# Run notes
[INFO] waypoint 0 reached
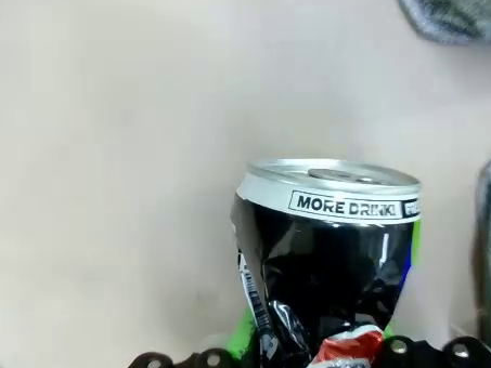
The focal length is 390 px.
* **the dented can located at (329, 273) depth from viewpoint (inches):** 4
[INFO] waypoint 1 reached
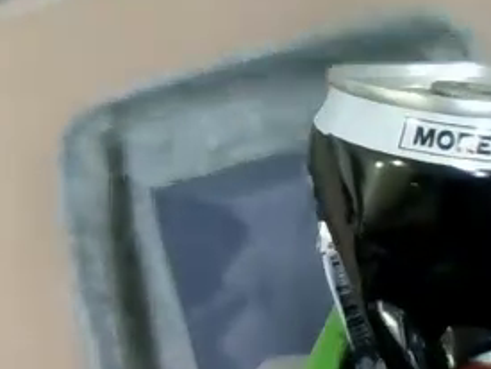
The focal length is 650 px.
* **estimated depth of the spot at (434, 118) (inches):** 4
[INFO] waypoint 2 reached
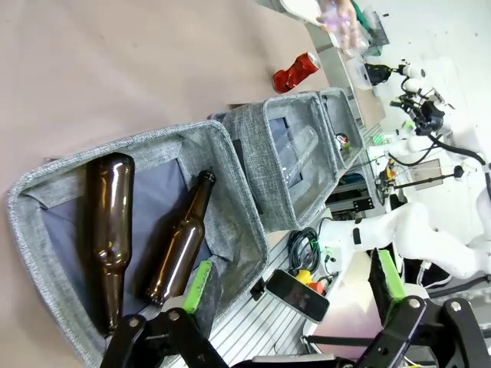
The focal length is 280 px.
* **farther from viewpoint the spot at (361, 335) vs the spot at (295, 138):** spot at (361, 335)
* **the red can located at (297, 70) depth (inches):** 24
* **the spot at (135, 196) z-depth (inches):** 13
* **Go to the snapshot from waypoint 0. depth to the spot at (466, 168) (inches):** 7
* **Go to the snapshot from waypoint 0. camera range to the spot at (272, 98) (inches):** 7
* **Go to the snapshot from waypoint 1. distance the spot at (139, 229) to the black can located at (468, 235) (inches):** 12
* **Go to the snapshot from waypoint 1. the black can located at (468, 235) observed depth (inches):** 4
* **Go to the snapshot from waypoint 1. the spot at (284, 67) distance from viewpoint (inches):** 13
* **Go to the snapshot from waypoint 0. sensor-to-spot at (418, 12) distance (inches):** 6
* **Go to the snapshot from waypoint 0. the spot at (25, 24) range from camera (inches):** 7
